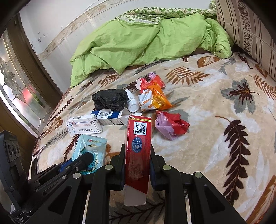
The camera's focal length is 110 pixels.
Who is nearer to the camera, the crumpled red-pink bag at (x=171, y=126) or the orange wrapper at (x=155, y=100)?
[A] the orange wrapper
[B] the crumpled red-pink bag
B
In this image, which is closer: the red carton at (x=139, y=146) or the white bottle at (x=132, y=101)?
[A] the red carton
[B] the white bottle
A
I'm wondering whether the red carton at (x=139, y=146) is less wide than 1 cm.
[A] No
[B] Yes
A
